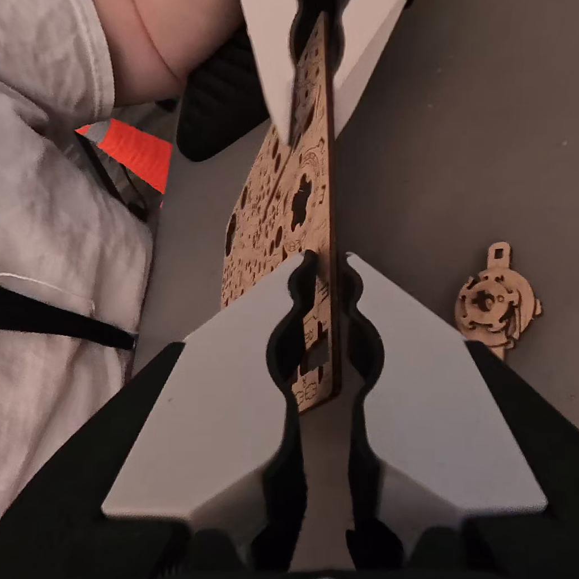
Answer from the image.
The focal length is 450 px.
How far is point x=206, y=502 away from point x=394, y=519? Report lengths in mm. 29 millimeters.
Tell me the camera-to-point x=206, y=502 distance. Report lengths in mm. 66 millimeters.
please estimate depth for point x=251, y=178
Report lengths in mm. 262 millimeters.
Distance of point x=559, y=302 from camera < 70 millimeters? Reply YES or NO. NO.
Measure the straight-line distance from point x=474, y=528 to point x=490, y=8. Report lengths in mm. 259 millimeters.
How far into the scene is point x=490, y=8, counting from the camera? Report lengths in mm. 227 millimeters.
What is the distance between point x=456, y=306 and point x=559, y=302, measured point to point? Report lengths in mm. 37 millimeters.
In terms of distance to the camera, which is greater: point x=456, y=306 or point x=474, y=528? Point x=456, y=306.
